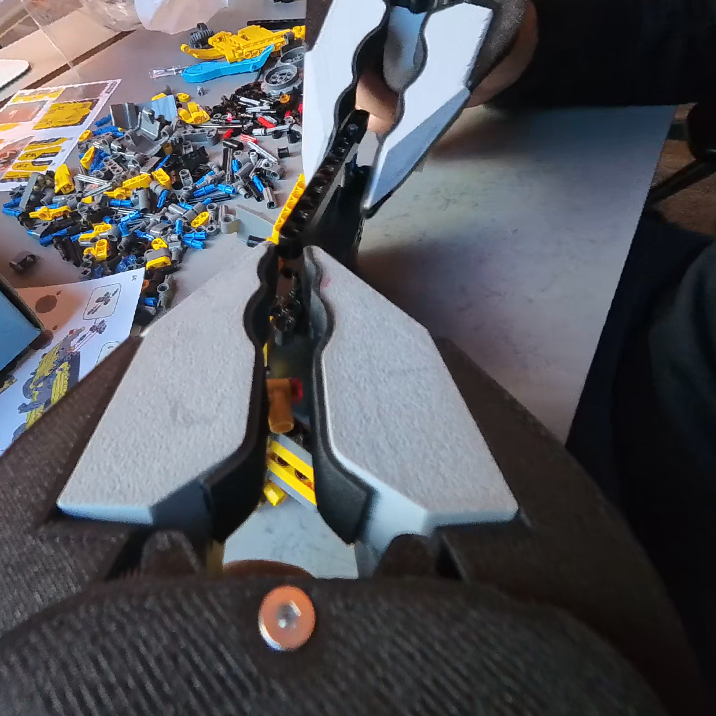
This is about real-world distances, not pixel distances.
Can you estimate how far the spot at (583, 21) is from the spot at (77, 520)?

Around 0.378 m, point to point.

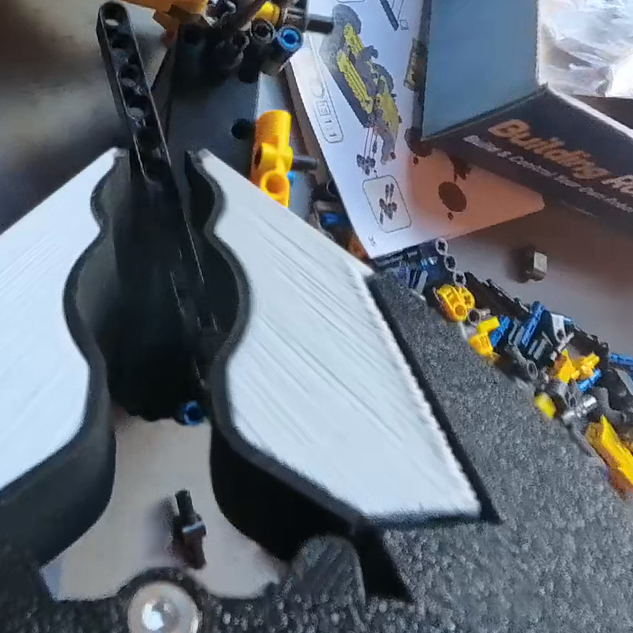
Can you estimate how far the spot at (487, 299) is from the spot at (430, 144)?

Around 0.073 m, point to point.

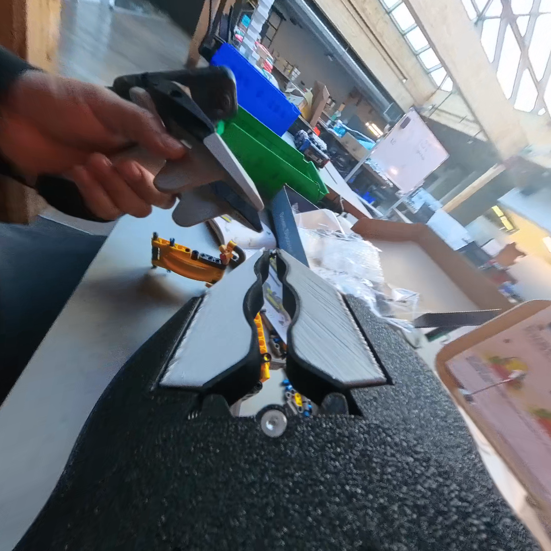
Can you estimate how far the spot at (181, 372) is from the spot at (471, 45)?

Around 7.104 m, point to point.

